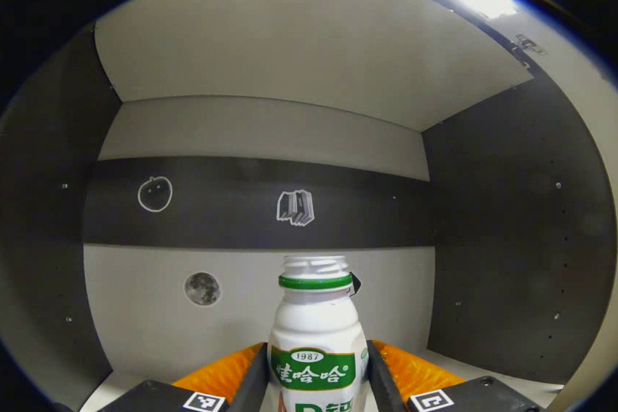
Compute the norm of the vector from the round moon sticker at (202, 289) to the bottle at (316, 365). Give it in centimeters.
17.8 cm.
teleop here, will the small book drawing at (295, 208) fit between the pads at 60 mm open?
Yes.
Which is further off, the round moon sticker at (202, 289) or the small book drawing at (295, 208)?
The small book drawing.
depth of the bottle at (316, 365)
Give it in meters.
0.097 m.
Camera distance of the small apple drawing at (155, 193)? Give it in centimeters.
21.2 cm.
